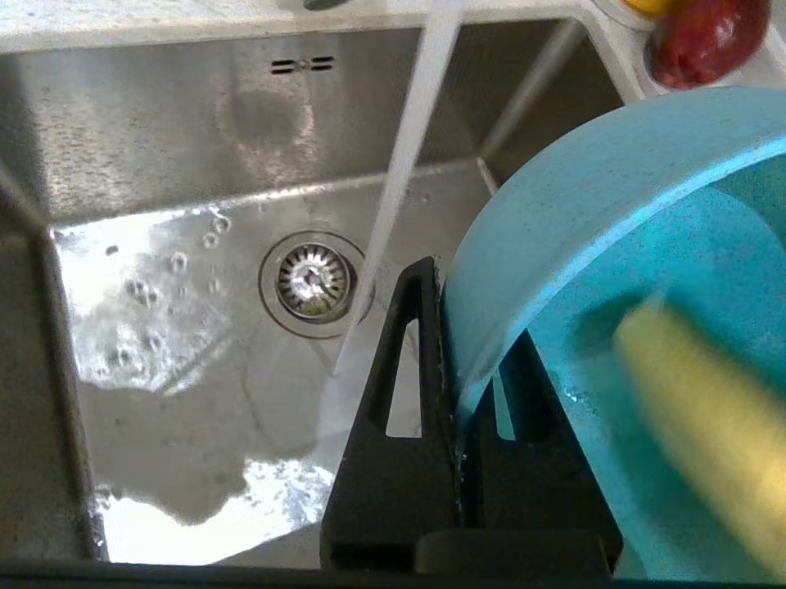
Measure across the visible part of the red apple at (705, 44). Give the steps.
True span ≈ 7.7 cm
Endpoints: (649, 44), (761, 44)
Span in the image = 761 - 649 = 112 px
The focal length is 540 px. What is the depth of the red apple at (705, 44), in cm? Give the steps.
Depth = focal length · true span / span in the image = 540 · 7.7 / 112 = 37.1 cm
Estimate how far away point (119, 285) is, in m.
0.485
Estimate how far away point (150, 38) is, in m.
0.343
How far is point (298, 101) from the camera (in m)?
0.438
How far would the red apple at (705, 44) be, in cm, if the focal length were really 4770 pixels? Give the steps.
Depth = focal length · true span / span in the image = 4770 · 7.7 / 112 = 327.9 cm
